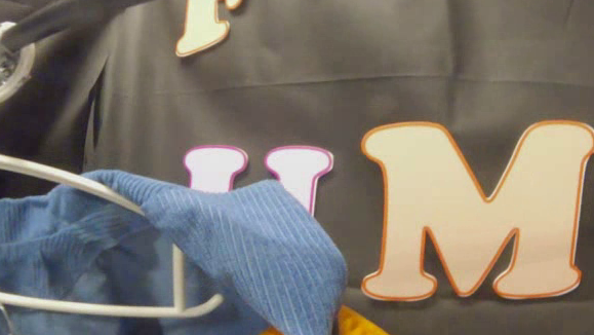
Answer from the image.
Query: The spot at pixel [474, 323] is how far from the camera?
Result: 0.386 metres
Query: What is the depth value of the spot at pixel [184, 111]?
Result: 0.679 metres
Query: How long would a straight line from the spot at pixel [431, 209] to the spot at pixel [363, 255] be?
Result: 0.132 metres
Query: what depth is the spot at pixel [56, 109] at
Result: 0.649 metres
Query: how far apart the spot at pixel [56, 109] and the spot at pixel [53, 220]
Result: 0.722 metres
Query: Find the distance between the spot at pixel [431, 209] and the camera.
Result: 0.433 metres
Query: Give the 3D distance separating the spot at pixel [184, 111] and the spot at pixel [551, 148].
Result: 0.695 metres
